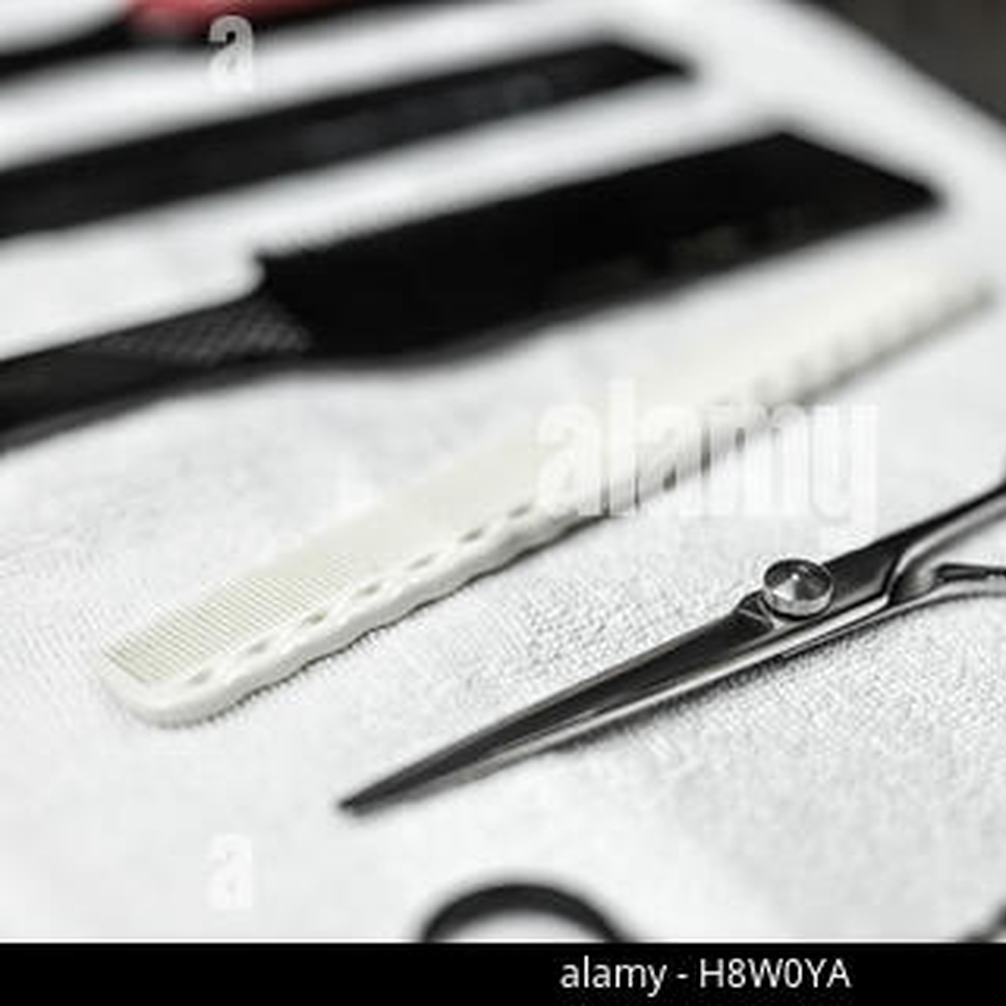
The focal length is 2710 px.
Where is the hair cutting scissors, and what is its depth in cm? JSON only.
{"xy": [891, 592], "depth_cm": 43.4}
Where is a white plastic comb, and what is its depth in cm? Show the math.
Position in the image: (501, 504)
Edge pixels: (117, 693), (954, 271)
Size in pixels = √((954 − 117)² + (693 − 271)²) = 937 px
Physical size ≈ 15.2 cm
Depth = focal length × physical size ÷ size in pixels = 2710 × 15.2 ÷ 937 = 44.0 cm
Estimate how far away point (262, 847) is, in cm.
39.7
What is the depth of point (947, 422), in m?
0.496
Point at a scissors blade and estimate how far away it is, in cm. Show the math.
Position in the image: (589, 705)
Edge pixels: (347, 809), (778, 627)
Size in pixels = √((778 − 347)² + (809 − 627)²) = 468 px
Physical size ≈ 7.1 cm
Depth = focal length × physical size ÷ size in pixels = 2710 × 7.1 ÷ 468 = 41.1 cm
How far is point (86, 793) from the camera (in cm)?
40.4
